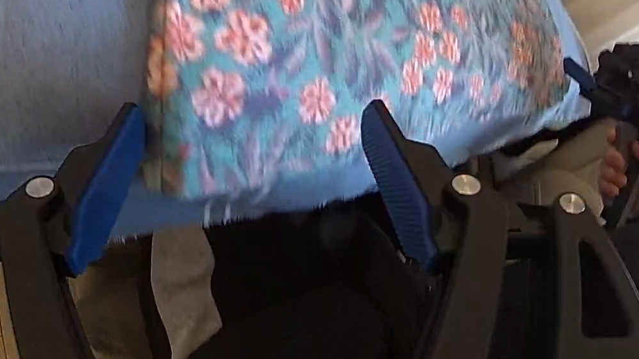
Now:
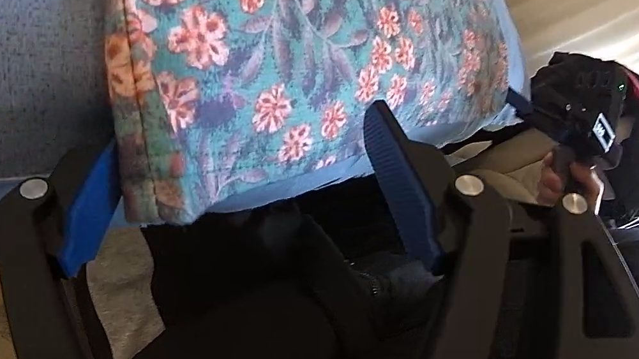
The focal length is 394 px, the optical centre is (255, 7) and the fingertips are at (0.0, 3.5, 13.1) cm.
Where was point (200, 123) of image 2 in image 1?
[248, 114]
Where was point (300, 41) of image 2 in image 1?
[341, 38]
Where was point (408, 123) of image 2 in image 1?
[458, 117]
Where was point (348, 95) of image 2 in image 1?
[392, 87]
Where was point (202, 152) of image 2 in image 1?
[249, 141]
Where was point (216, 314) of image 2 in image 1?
[271, 310]
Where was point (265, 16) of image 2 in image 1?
[306, 16]
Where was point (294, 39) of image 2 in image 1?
[335, 36]
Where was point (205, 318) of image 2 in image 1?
[254, 316]
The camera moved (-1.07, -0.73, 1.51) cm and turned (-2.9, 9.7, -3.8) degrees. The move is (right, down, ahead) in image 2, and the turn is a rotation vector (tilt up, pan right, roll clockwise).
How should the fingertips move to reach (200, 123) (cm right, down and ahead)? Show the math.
Match in image 1: (248, 114)
Lens distortion: small
Without the rotation = (248, 114) rotated by (2.9, -9.7, 3.8) degrees = (174, 92)
Shift in y = 92 - 123 = -31 px
Pixels from centre = 92 - 7 = 85 px
Depth = (focal length * move down - pixels from centre * move ahead) / shift = (394 * (-0.73) - 85 * 1.51) / (-31) = (-287.62 - 128.35) / (-31) = -415.97 / (-31) = 13.4 cm
Right of the camera ≈ -2.0 cm
Down from the camera ≈ 4.1 cm
From the fingertips = (right, down, depth) - fingertips = (-2.0, 4.1, 13.4) - (0.0, 3.5, 13.1) = (-2.0, 0.6, 0.3) cm
Would the fingertips close on that exact spot? yes
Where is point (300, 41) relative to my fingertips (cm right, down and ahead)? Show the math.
Match in image 1: (341, 38)
Lens distortion: small
Without the rotation = (341, 38) rotated by (2.9, -9.7, 3.8) degrees = (271, 21)
Shift in x = 271 - 300 = -29 px
Pixels from centre = 271 - 255 = 16 px
Depth = (focal length * move right - pixels from centre * move ahead) / shift = (394 * (-1.07) - 16 * 1.51) / (-29) = (-421.58 - 24.16) / (-29) = -445.74 / (-29) = 15.4 cm
Right of the camera = (x - centre x) * depth / focal length = (300 - 255) * 15.4 / 394 = 1.8 cm
Down from the camera = (y - centre y) * depth / focal length = (41 - 7) * 15.4 / 394 = 1.3 cm
From the fingertips = (right, down, depth) - fingertips = (1.8, 1.3, 15.4) - (0.0, 3.5, 13.1) = (1.8, -2.2, 2.3) cm
Would the fingertips close on that exact spot? no
